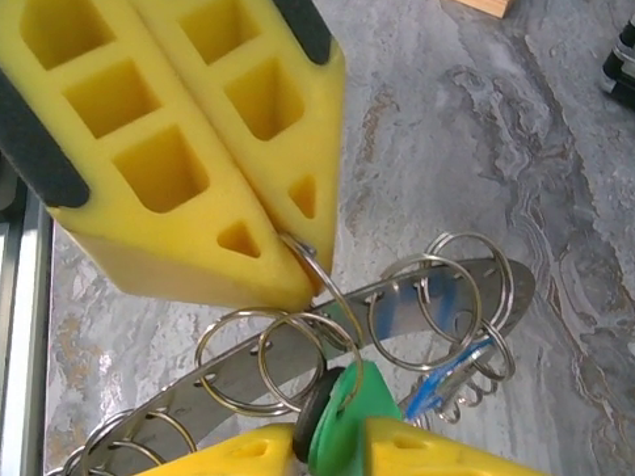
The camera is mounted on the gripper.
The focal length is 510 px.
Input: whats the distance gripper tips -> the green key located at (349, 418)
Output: 6 millimetres
